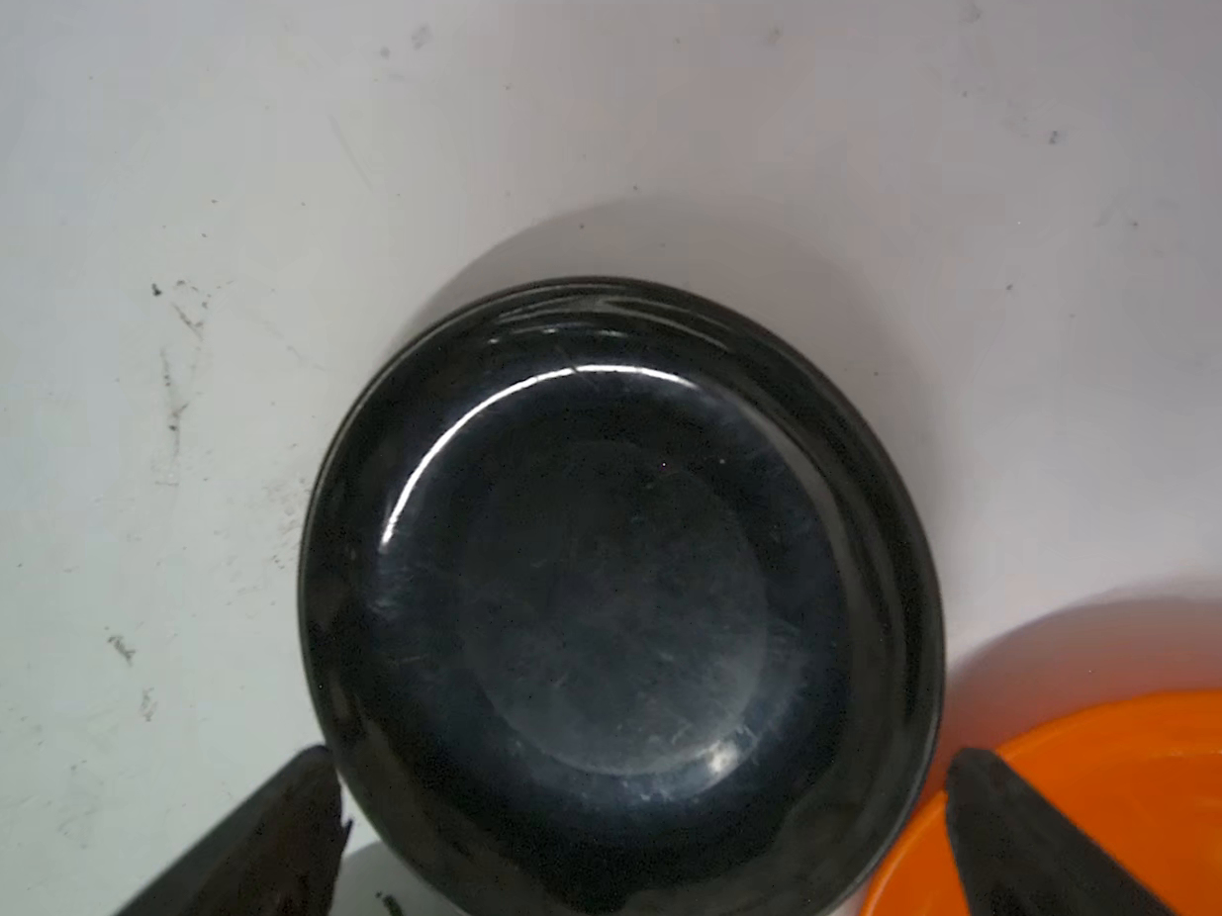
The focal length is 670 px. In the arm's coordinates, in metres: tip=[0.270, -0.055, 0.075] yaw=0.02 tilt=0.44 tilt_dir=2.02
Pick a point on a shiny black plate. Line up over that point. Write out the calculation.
Shiny black plate: pixel (600, 595)
Going straight down, the gripper lands at: (689, 609)
Error right in the image ~ -0.023 m
Error up in the image ~ 0.001 m
Image right, in the arm's axes = (cos(yaw), sin(yaw)) = (cos(0.02), sin(0.02)) = (1.000, 0.020)
Image up, in the arm's axes = (-sin(yaw), cos(yaw)) = (-0.020, 1.000)
Move = error right * image right + error up * image up = -0.023 * (1.000, 0.020) + 0.001 * (-0.020, 1.000) = (-0.023, 0.001) m
New position = tip + move = (0.270, -0.055) + (-0.023, 0.001) = (0.247, -0.054) m
Length of the move = sqrt((-0.023)**2 + 0.001**2) = 0.023 m
Lined up already (within 0.02 m)? 0.023 >= 0.02, so no
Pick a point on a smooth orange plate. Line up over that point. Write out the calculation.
Smooth orange plate: pixel (1217, 843)
Going straight down, the gripper lands at: (689, 609)
Error right in the image ~ 0.109 m
Error up in the image ~ -0.036 m
Image right, in the arm's axes = (cos(yaw), sin(yaw)) = (cos(0.02), sin(0.02)) = (1.000, 0.020)
Image up, in the arm's axes = (-sin(yaw), cos(yaw)) = (-0.020, 1.000)
Move = error right * image right + error up * image up = 0.109 * (1.000, 0.020) + (-0.036) * (-0.020, 1.000) = (0.110, -0.034) m
New position = tip + move = (0.270, -0.055) + (0.110, -0.034) = (0.380, -0.089) m
Length of the move = sqrt(0.110**2 + (-0.034)**2) = 0.115 m
Lined up already (within 0.02 m)? 0.115 >= 0.02, so no
